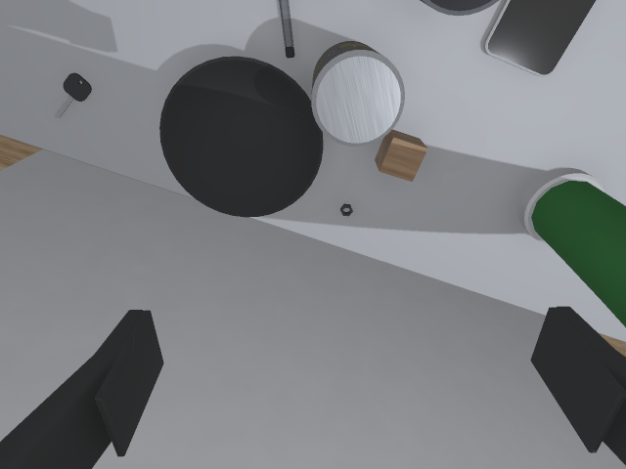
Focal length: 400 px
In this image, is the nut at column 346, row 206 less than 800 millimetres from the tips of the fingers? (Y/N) Y
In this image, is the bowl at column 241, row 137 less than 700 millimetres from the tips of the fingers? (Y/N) Y
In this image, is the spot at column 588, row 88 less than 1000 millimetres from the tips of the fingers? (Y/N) Y
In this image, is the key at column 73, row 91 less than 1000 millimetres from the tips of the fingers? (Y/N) Y
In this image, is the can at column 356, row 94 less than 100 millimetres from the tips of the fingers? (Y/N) N
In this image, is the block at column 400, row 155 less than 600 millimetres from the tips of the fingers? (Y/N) Y
